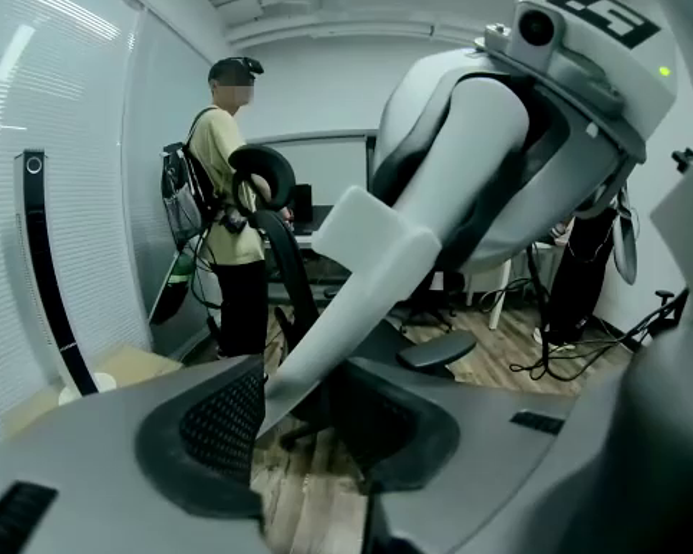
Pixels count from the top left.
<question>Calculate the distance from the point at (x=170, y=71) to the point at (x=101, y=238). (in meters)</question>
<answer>1.23 m.</answer>
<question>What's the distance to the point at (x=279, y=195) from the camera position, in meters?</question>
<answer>0.43 m.</answer>
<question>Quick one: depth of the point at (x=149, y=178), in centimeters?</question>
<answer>85 cm.</answer>
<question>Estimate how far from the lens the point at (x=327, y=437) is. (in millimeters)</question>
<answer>931 mm.</answer>
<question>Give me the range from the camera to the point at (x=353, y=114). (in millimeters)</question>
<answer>1823 mm.</answer>
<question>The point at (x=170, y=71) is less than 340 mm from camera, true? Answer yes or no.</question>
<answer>No.</answer>
